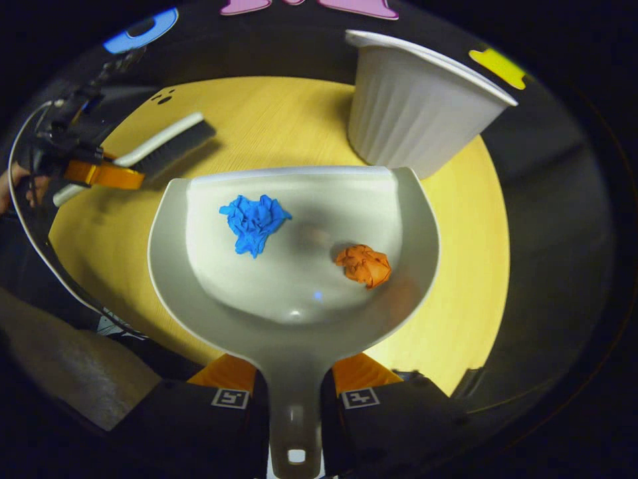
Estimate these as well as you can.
Given point <323, 380> and point <402, 362>, return the one farther from the camera.
=> point <402, 362>
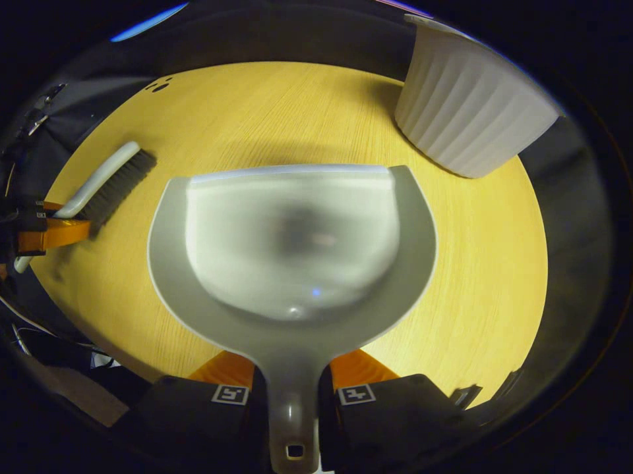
Given point <250, 97> and point <405, 334>, return the one farther from the camera.
=> point <250, 97>
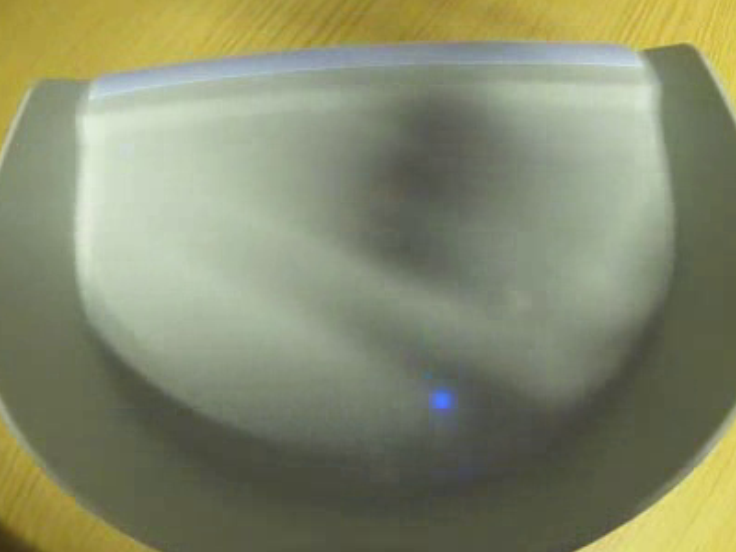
Given point <103, 354> and point <729, 153>, return the one farther from the camera.
=> point <103, 354>
